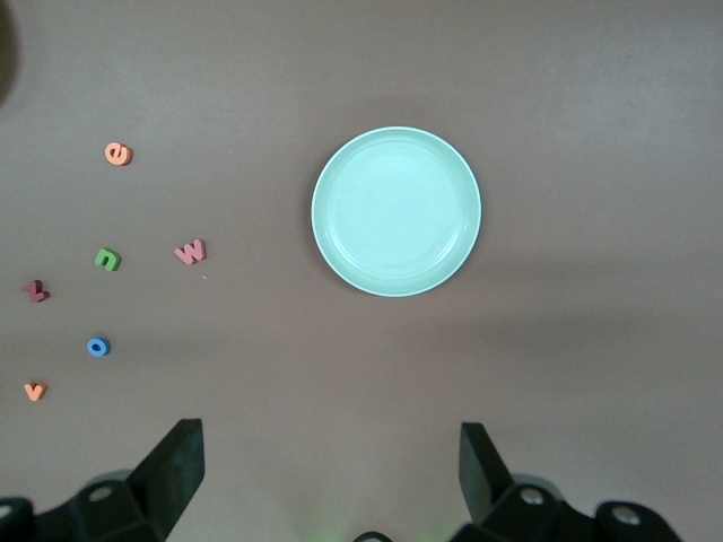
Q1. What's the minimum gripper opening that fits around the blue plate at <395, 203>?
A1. 198mm

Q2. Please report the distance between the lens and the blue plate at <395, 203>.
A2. 528mm

